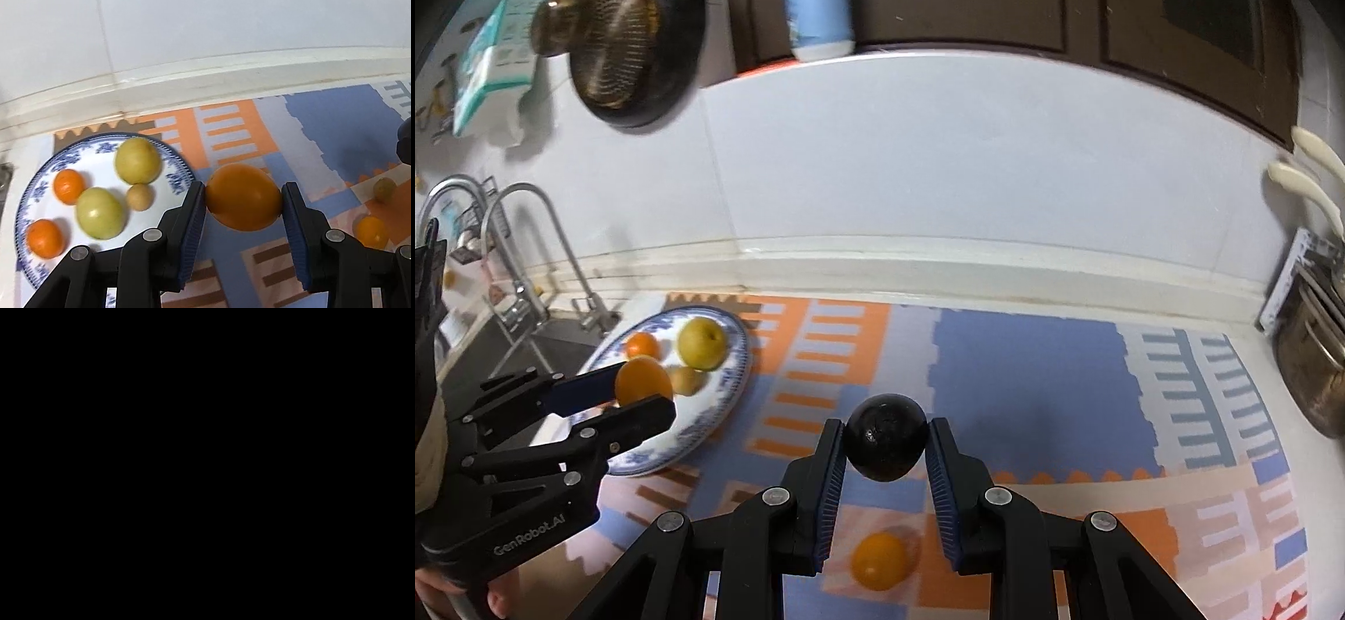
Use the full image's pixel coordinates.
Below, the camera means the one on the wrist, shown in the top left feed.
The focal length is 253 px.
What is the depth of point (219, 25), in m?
0.32
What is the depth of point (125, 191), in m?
0.24
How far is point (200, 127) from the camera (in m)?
0.32
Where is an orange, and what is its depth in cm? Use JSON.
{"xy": [244, 197], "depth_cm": 10.3}
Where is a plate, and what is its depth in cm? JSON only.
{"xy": [41, 174], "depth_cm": 22.7}
